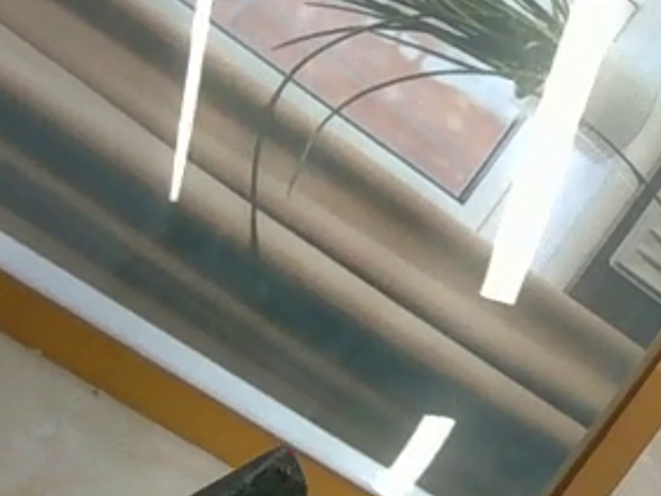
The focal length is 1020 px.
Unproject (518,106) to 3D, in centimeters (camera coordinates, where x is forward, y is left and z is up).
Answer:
(43.3, -8.0, 6.0)

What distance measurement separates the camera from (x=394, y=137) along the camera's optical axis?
43.8 centimetres

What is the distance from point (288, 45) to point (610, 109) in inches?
5.31

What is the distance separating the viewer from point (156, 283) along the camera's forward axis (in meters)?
0.452

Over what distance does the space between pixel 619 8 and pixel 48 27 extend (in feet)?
0.744

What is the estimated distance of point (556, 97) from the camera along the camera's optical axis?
1.414ft

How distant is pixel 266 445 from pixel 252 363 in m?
0.036

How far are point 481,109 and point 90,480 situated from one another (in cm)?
22.2

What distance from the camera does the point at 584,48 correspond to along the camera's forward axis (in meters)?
0.428

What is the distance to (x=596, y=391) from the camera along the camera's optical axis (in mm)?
446

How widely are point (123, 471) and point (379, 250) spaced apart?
14.0 cm

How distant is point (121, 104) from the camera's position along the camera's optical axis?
0.446 meters

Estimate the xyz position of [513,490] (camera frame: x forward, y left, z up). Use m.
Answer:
(0.452, -0.082, -0.110)

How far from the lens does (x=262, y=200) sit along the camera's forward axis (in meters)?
0.445

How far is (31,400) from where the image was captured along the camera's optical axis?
0.452 m

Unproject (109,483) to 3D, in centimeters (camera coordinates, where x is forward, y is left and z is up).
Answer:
(44.9, 8.8, -9.8)

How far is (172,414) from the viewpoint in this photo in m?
0.454

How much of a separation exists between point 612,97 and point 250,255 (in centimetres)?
16.7
